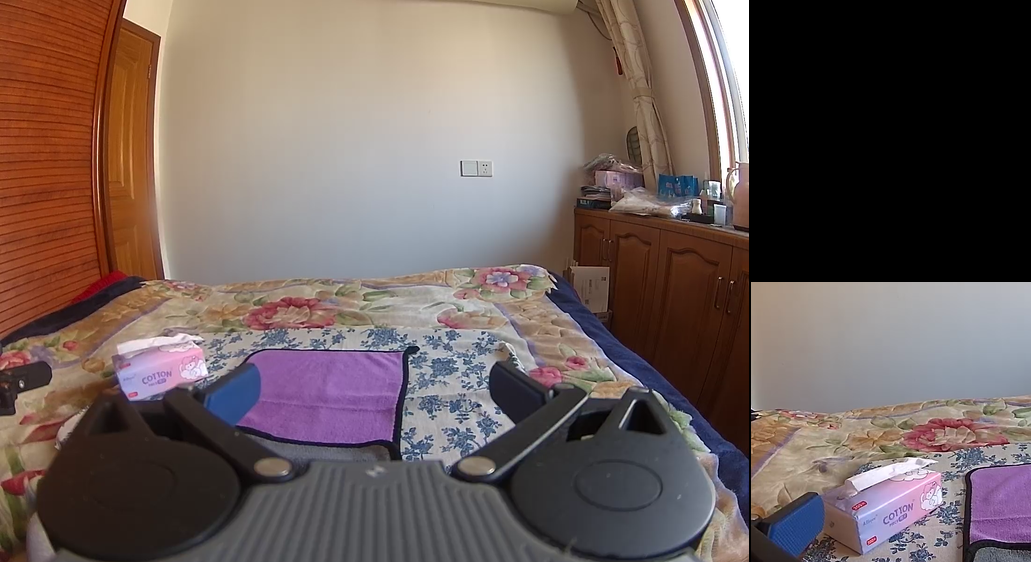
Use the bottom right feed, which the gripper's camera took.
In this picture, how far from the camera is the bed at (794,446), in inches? approximately 33.3 inches
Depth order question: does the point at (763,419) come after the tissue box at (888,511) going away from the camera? yes
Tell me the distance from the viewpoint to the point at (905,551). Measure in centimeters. approximately 39.2 centimeters
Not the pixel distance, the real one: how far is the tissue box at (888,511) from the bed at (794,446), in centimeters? approximately 49.9 centimeters
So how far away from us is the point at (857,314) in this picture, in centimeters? approximately 179.6 centimeters
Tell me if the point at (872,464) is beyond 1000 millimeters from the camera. no
